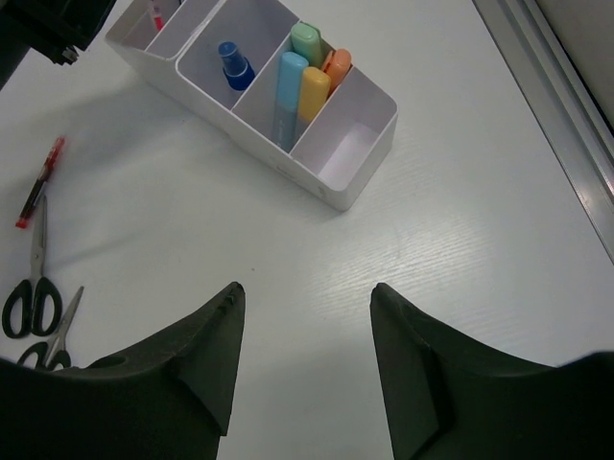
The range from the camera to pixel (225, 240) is 383 millimetres.
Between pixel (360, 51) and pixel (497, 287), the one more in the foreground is pixel (497, 287).
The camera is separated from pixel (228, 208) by 389 millimetres.
